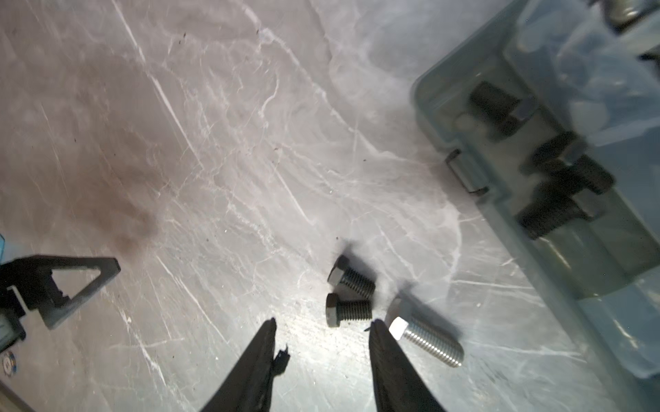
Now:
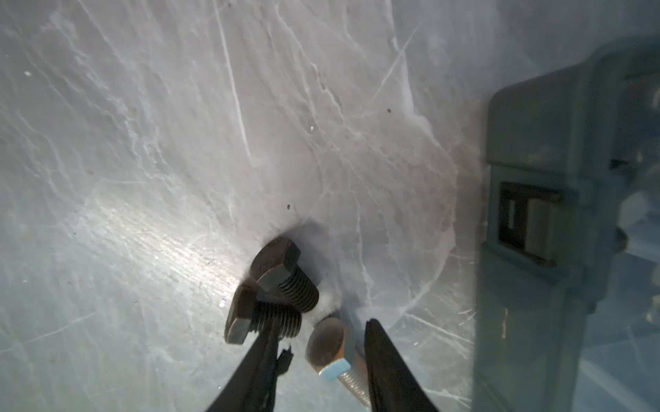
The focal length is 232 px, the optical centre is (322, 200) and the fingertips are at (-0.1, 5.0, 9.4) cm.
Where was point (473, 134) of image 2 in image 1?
[423, 140]
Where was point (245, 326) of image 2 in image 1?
[333, 312]
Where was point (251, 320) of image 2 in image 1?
[336, 309]
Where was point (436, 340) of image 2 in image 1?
[497, 296]
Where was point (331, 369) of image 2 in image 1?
[395, 329]
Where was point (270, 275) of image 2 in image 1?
[332, 276]
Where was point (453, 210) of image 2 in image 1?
[440, 190]
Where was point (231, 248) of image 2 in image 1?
[318, 275]
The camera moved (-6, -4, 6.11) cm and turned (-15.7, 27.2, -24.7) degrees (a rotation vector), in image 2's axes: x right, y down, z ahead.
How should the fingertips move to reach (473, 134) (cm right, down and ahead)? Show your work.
In image 1: (423, 140)
Lens distortion: small
Corrected for the turn = (423, 140) rotated by (15.7, -27.2, 24.7) degrees = (342, 103)
Shift in x = 342 - 473 = -131 px
Pixels from centre = 342 - 322 = 20 px
Depth = (focal length * move right - pixels from centre * move ahead) / shift = (232 * (-6) - 20 * 6.11) / (-131) = (-1392 - 122.2) / (-131) = -1514.2 / (-131) = 11.6 cm
Right of the camera ≈ 7.6 cm
Down from the camera ≈ -3.1 cm
Offset = (right, down, depth) - fingertips = (7.6, -3.1, 11.6) - (-0.1, 5.0, 9.4) = (7.7, -8.1, 2.2) cm
Between the fingers? no
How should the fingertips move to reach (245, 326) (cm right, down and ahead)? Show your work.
In image 1: (333, 312)
Lens distortion: small
Corrected for the turn = (333, 312) rotated by (15.7, -27.2, 24.7) degrees = (185, 221)
Shift in y = 221 - 326 = -105 px
Pixels from centre = 221 - 200 = 21 px
Depth = (focal length * move down - pixels from centre * move ahead) / shift = (232 * (-4) - 21 * 6.11) / (-105) = (-928 - 128.31) / (-105) = -1056.31 / (-105) = 10.1 cm
Right of the camera ≈ -3.4 cm
Down from the camera ≈ 5.2 cm
Offset = (right, down, depth) - fingertips = (-3.4, 5.2, 10.1) - (-0.1, 5.0, 9.4) = (-3.3, 0.2, 0.7) cm
Between the fingers? maybe
